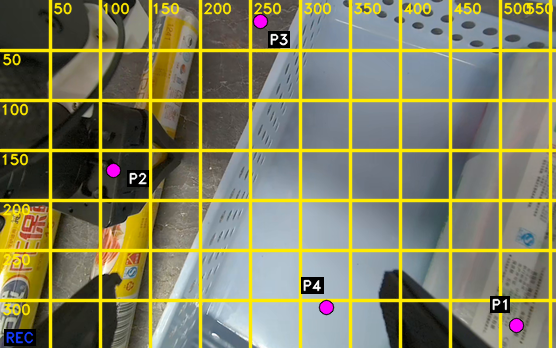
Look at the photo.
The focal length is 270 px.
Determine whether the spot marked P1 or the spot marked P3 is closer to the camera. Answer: the spot marked P1
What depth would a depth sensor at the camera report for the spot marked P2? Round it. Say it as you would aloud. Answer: six inches
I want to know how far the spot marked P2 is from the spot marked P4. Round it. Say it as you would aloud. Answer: seven inches
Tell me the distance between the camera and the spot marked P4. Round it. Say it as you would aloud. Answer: nine inches
